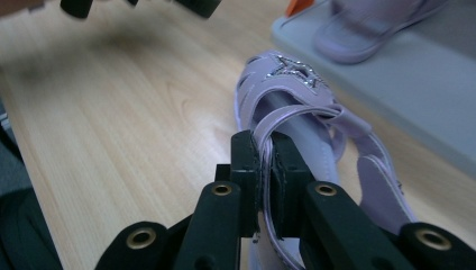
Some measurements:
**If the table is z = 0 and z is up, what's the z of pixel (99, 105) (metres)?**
0.000m

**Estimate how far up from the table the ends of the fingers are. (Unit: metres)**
0.060m

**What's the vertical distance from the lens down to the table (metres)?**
0.158m

